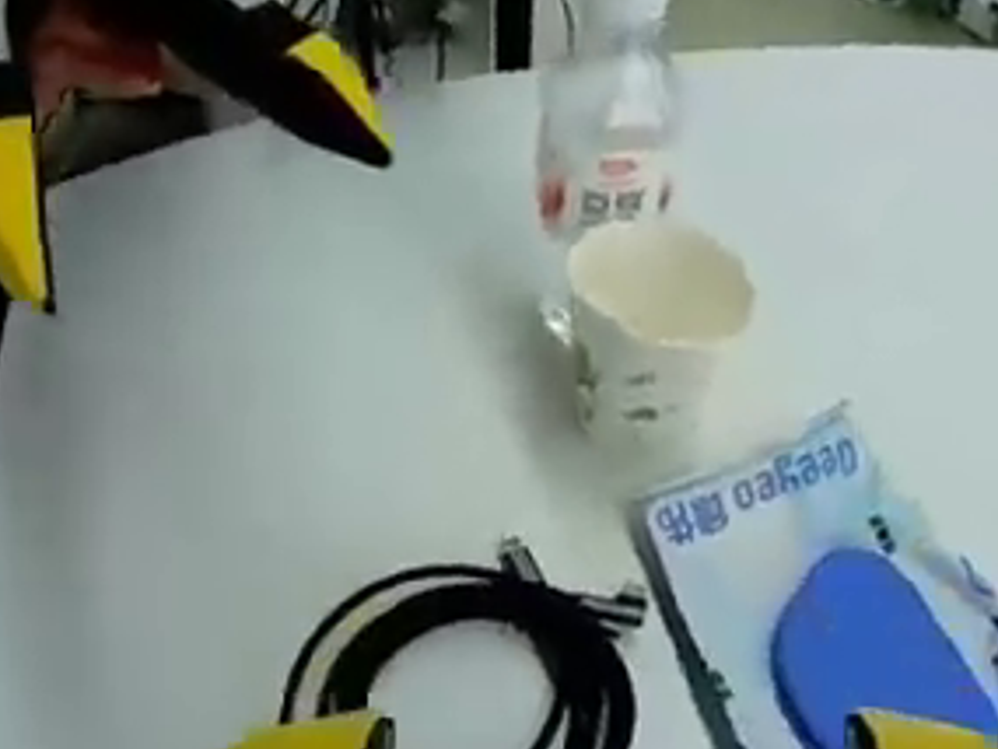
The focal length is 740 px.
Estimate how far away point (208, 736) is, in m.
0.216
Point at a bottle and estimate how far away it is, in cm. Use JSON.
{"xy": [607, 148], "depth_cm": 26.9}
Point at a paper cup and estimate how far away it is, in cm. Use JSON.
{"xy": [660, 292], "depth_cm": 29.0}
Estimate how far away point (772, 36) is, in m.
2.566
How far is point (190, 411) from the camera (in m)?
0.309
